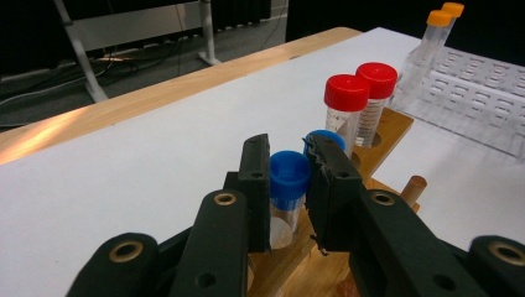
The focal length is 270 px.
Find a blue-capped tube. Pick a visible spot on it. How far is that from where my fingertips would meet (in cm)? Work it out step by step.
Where the fingertips would meet: pixel (285, 166), depth ≈ 11.4 cm
Blue-capped tube: pixel (287, 186), depth ≈ 9.1 cm
Ahead = object depth - fingertip depth = 9.1 - 11.4 = -2.3 cm
Right of the fingertips ≈ -0.1 cm
Down from the fingertips ≈ 0.5 cm
Total distance = √(ahead² + right² + down²) = √((-2.3)² + (-0.1)² + 0.5²) = 2.4 cm
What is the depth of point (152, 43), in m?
2.048
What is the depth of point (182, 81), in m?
0.440
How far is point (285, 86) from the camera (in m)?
0.396
